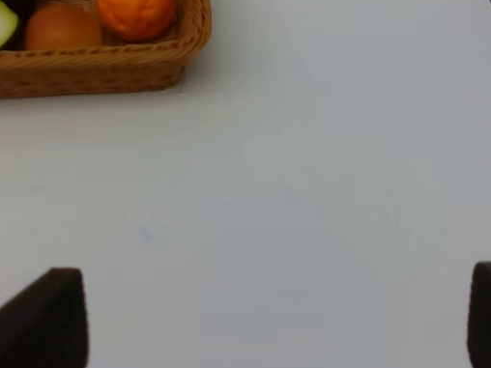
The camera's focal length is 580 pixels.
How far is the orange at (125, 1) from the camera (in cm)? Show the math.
Real span ≈ 7.2 cm
Edges: (97, 1), (175, 1)
Span in the image = 175 − 97 = 78 px
Depth = focal length × real span / span in the image = 580 × 7.2 / 78 = 53.5 cm
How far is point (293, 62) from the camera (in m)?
0.578
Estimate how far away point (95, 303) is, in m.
0.399
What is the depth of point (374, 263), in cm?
42.3
